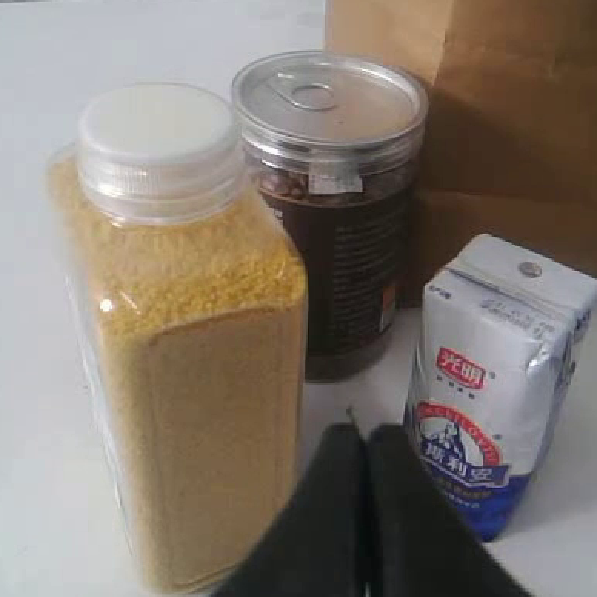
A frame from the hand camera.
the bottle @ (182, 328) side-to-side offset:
0.042 metres left
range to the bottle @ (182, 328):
0.174 metres
